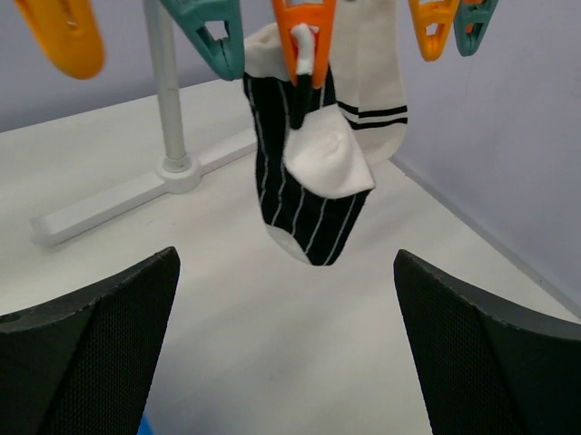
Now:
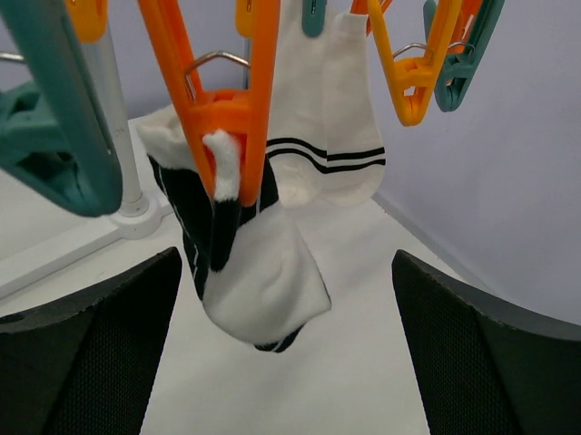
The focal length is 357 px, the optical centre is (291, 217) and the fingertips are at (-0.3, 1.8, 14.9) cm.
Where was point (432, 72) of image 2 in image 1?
[450, 10]
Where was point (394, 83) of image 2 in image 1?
[418, 22]
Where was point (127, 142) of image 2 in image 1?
[178, 103]
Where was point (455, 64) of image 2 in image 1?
[473, 11]
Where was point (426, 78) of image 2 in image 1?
[444, 15]
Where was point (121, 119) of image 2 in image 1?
[173, 82]
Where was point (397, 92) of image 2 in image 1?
[420, 31]
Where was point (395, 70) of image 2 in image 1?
[419, 10]
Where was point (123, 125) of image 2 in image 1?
[175, 88]
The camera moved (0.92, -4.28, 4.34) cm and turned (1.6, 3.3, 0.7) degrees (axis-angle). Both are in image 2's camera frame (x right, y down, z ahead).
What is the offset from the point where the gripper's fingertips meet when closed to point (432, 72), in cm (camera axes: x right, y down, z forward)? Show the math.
Match in image 1: (450, 10)
Lens distortion: small
Without the rotation = (450, 10) rotated by (-1.6, -3.3, -0.7) degrees = (421, 26)
Parallax in y = 26 - 72 = -46 px
Pixels from centre = 26 - 217 = -191 px
Depth = (focal length · move down - pixels from centre · move ahead) / parallax = (357 · (-4.28) - (-191) · 4.34) / (-46) = (-1527.96 - (-828.94)) / (-46) = -699.02 / (-46) = 15.2 cm
Right of the camera ≈ 6.1 cm
Down from the camera ≈ -6.3 cm
Offset = (right, down, depth) - fingertips = (6.1, -6.3, 15.2) - (-0.3, 1.8, 14.9) = (6.4, -8.1, 0.3) cm
Is that point where the fingertips would close? no
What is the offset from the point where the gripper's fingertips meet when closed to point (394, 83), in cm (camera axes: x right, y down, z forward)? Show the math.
Match in image 1: (418, 22)
Lens distortion: too large to triangulate
Depth by eye ≈ 15.0 cm
Right of the camera = (x - centre x) · depth / focal length = (394 - 291) · 15.0 / 357 = 4.3 cm
Down from the camera = (y - centre y) · depth / focal length = (83 - 217) · 15.0 / 357 = -5.6 cm
Offset = (right, down, depth) - fingertips = (4.3, -5.6, 15.0) - (-0.3, 1.8, 14.9) = (4.6, -7.4, 0.1) cm
Is that point where the fingertips would close? no
